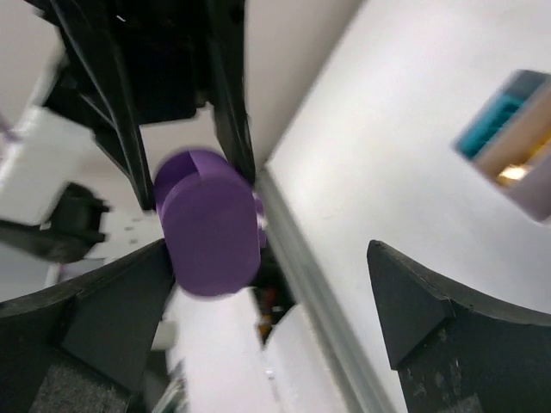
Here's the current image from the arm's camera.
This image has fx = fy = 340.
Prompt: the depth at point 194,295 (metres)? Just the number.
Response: 0.149

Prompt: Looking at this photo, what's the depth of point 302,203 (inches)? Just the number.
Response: 25.8

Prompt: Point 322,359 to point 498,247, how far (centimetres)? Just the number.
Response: 30.1

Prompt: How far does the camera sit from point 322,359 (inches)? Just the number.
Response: 20.3

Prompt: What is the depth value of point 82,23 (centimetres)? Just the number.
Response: 13.5

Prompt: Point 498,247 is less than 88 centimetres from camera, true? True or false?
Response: true

